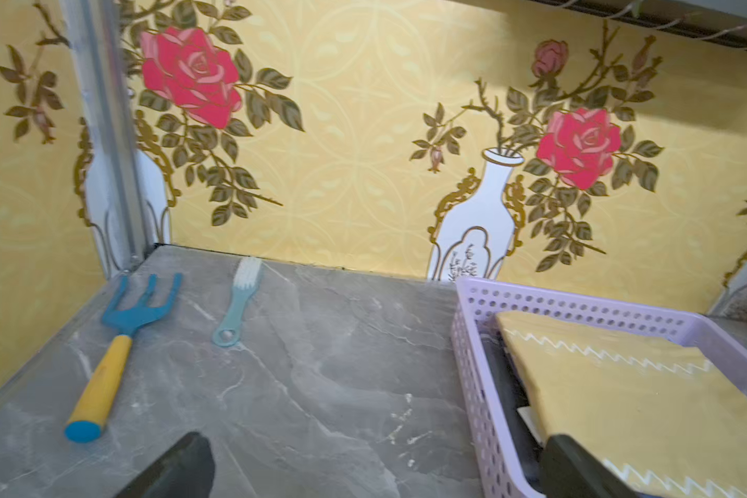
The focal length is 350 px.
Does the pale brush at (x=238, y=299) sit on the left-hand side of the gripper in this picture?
Yes.

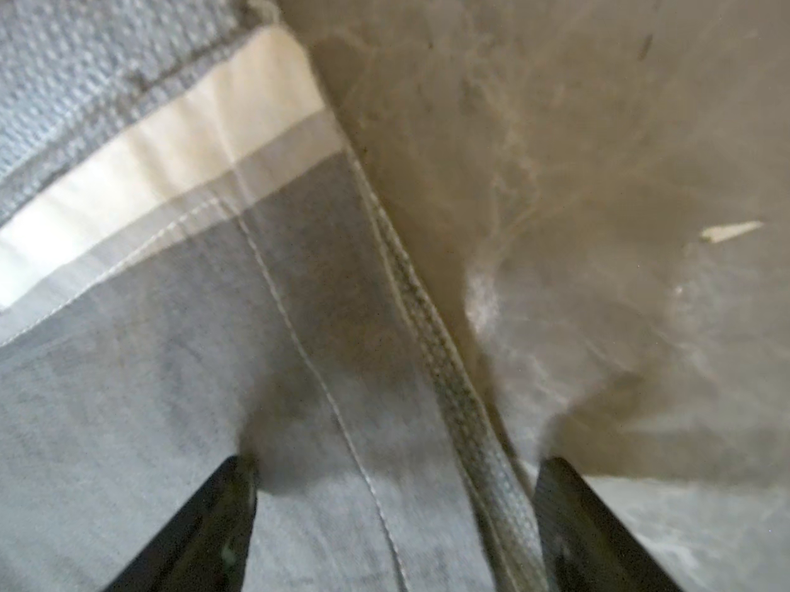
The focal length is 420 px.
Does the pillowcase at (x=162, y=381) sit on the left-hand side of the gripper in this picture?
Yes.

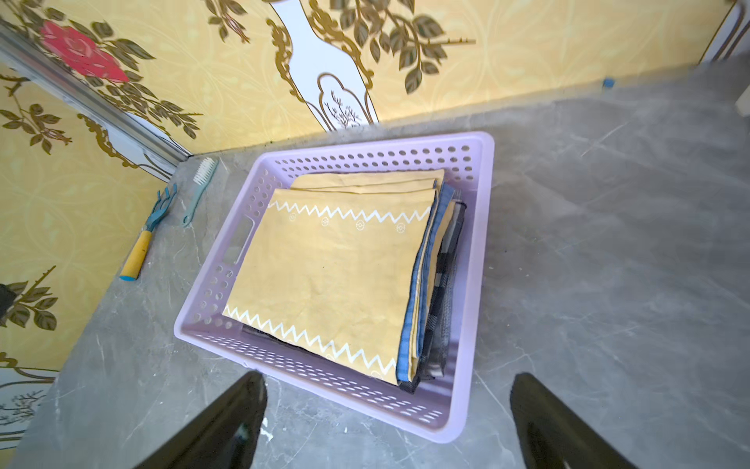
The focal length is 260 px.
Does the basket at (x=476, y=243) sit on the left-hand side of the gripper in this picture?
No.

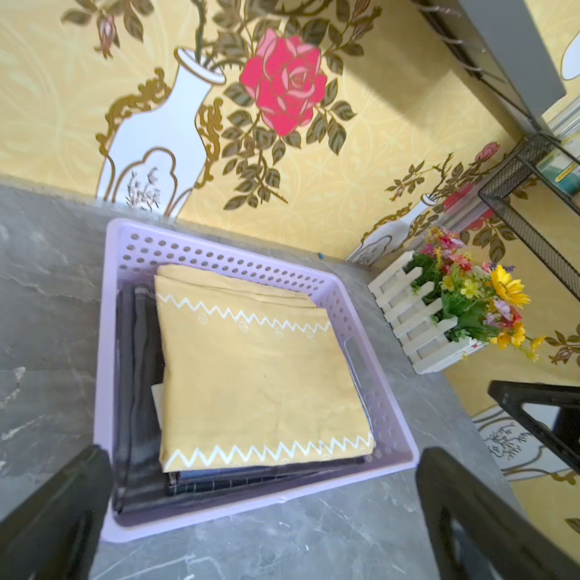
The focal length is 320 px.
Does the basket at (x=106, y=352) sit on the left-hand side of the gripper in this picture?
Yes.

